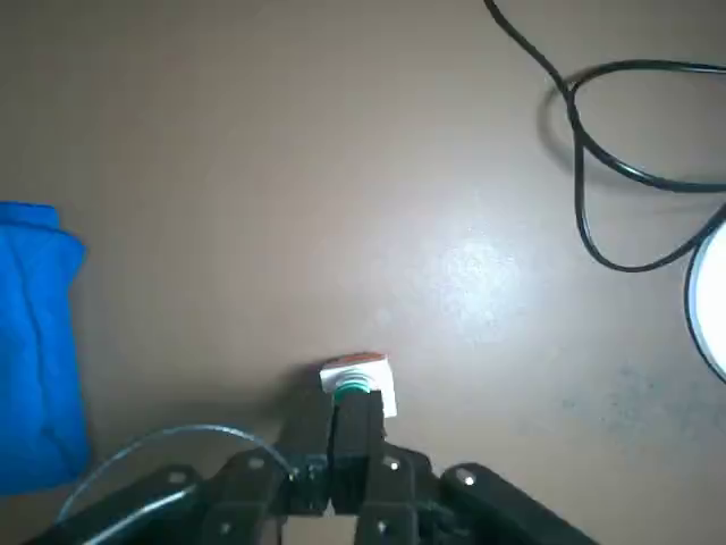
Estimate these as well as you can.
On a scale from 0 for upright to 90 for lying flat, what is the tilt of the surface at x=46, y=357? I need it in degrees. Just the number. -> 36
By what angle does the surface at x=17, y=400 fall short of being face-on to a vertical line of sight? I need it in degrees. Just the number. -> 9
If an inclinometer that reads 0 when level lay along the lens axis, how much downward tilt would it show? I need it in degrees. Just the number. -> 88
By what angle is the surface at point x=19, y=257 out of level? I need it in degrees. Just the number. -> 33
